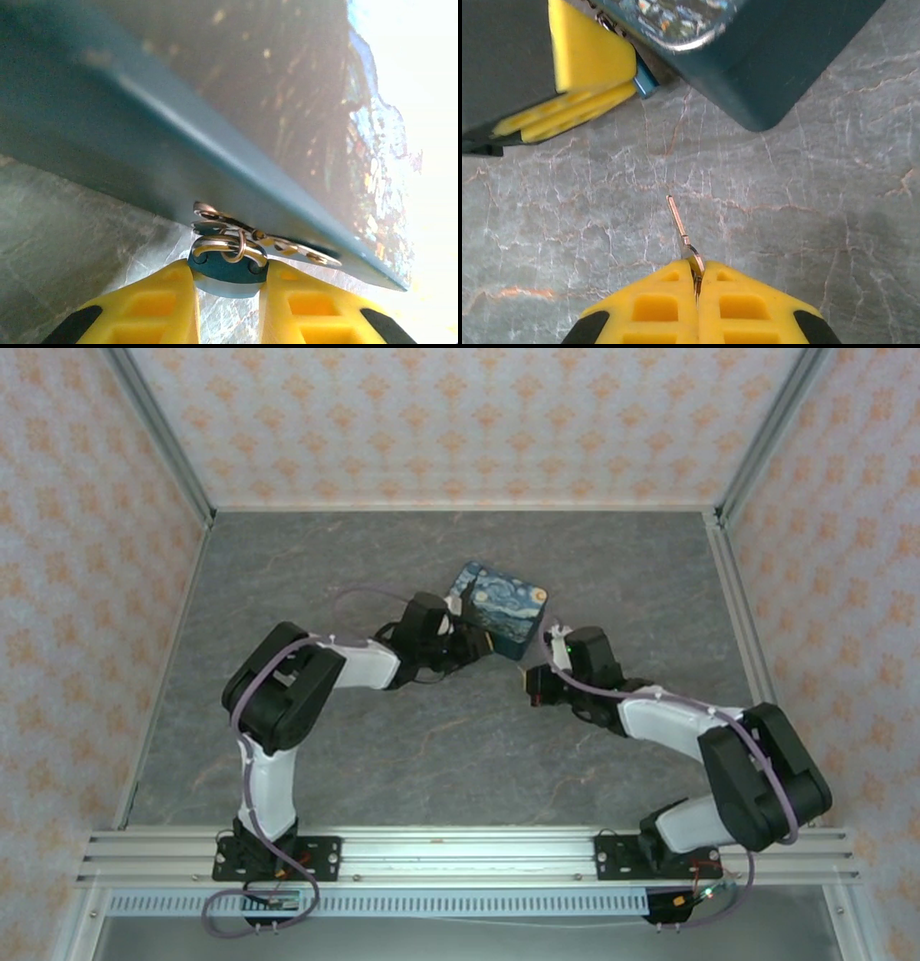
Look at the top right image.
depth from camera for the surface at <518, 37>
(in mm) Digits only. 105
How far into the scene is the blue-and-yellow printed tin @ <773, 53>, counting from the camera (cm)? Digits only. 9.3
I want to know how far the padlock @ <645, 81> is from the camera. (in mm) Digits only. 137
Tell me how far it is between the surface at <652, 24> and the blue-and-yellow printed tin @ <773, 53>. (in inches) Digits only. 1.5
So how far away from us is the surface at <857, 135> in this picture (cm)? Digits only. 12.1
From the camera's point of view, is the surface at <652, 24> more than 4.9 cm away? yes
